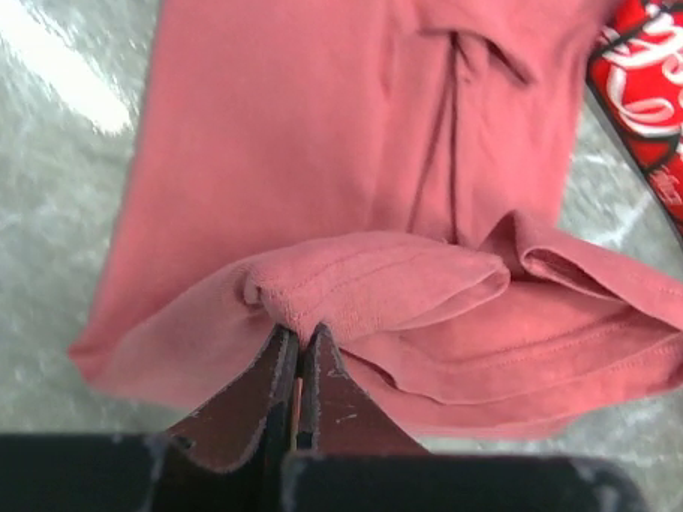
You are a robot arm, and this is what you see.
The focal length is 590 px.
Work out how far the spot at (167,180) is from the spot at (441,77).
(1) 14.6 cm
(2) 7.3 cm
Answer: 1
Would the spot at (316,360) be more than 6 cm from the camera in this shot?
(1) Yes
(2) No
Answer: 1
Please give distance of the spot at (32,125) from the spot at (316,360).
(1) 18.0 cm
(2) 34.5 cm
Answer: 1
